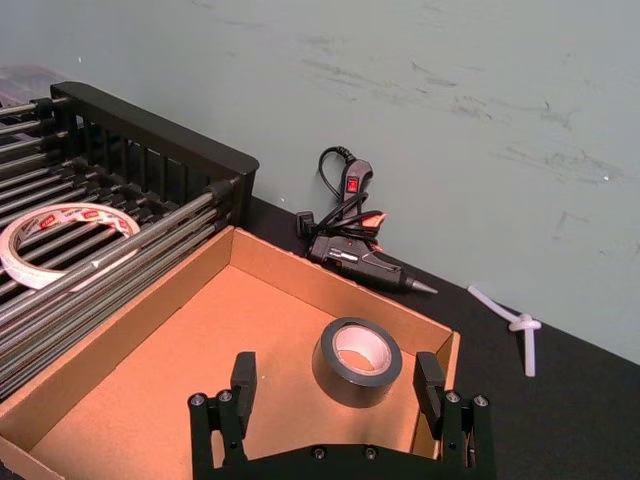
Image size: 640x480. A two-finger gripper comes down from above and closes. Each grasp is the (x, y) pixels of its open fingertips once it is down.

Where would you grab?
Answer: [[303, 342], [405, 395]]

